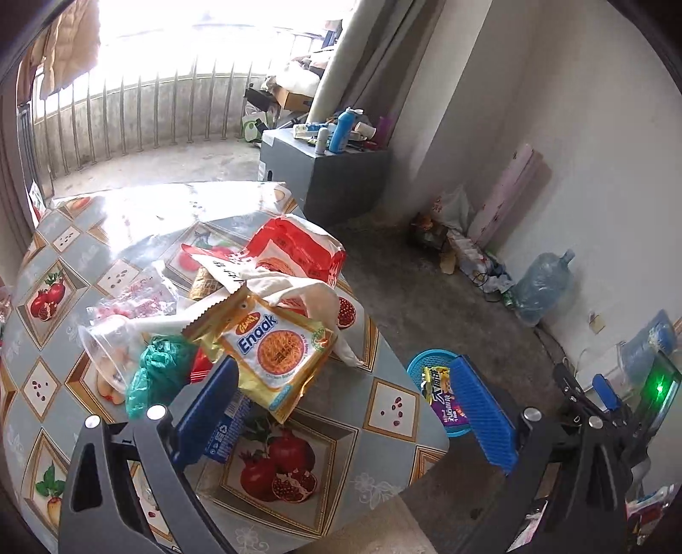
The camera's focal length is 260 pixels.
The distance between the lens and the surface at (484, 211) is 134.5 centimeters.
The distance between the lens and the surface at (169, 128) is 147.4 centimeters.
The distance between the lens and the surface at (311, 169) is 90.8 centimeters.
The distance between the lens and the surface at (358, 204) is 133.7 centimeters.
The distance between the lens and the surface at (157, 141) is 148.0 centimeters.
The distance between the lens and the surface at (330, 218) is 122.5 centimeters.
